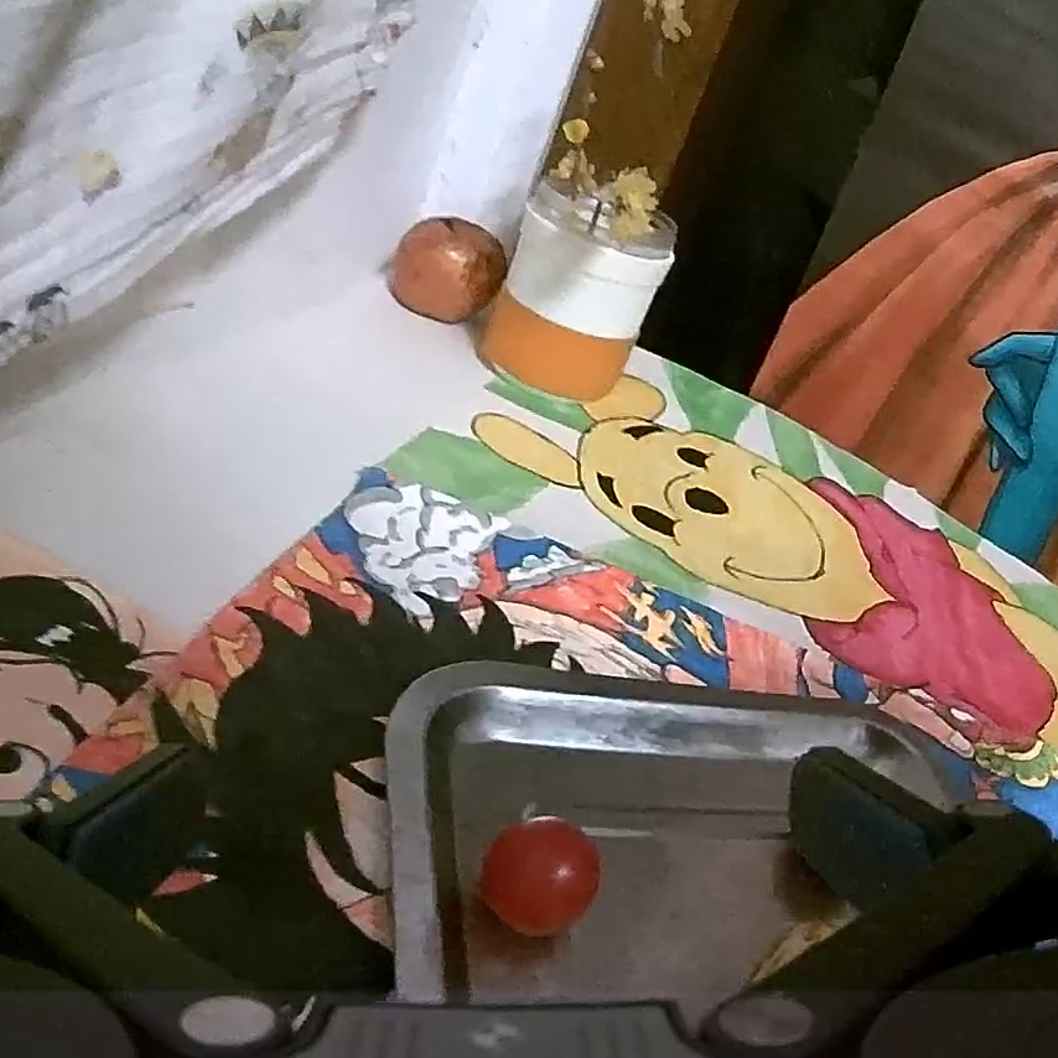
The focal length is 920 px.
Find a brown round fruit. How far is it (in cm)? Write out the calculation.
Pixel: (450, 263)
Opposite edges: (430, 318), (465, 221)
Size in the image = √((465 - 430)² + (318 - 221)²) = 103 px
Physical size ≈ 6.1 cm
Depth = focal length × physical size / size in the image = 920 × 6.1 / 103 = 54.5 cm
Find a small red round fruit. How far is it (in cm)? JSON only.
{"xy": [539, 872], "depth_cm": 21.7}
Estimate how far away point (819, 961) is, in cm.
6.7
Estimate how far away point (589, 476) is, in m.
0.442
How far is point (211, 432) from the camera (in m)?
0.368
